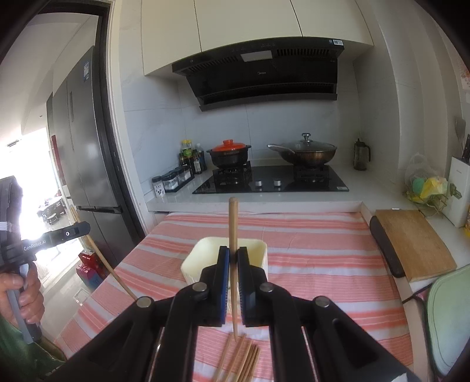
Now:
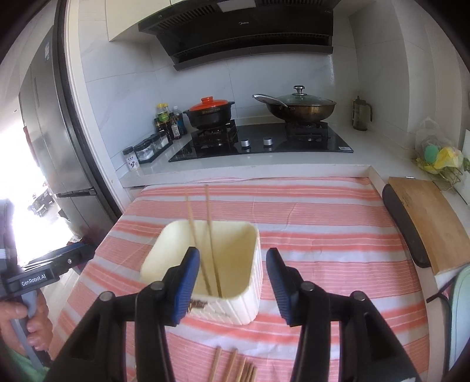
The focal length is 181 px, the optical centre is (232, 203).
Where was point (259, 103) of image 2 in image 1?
[272, 150]
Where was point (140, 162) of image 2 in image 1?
[166, 190]
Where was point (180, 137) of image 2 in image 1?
[200, 173]
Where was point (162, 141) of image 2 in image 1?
[185, 175]
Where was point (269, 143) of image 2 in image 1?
[279, 184]
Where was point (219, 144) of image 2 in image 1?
[236, 182]
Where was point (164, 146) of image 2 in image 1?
[186, 179]
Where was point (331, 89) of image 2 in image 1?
[335, 133]
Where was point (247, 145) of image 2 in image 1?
[260, 184]
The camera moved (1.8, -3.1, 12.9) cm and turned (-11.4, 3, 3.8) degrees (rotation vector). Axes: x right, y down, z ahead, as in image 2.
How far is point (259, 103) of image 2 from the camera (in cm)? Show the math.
In image 1: (272, 150)
Lens distortion: too large to triangulate
Depth by eye ≈ 95.1 cm
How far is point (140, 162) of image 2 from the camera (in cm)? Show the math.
In image 1: (166, 190)
Lens distortion: too large to triangulate
Depth by eye ≈ 79.9 cm
